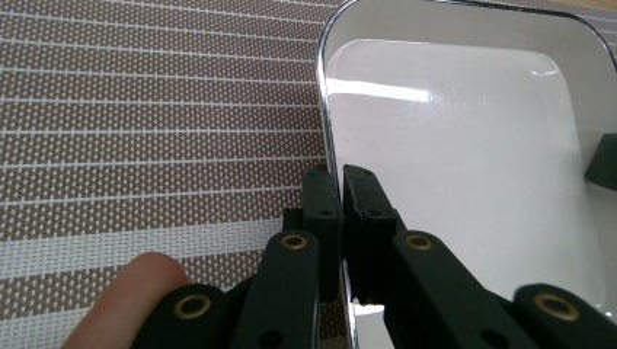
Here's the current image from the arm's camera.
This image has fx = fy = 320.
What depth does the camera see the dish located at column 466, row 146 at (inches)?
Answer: 6.1 inches.
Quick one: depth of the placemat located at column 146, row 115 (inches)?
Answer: 4.9 inches.
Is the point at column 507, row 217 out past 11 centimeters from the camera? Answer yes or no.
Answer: Yes.
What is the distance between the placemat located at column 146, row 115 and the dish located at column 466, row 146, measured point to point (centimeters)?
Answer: 14.5 centimeters.
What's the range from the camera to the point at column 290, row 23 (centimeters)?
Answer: 16.1 centimeters.
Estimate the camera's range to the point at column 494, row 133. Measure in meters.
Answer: 0.161 meters.
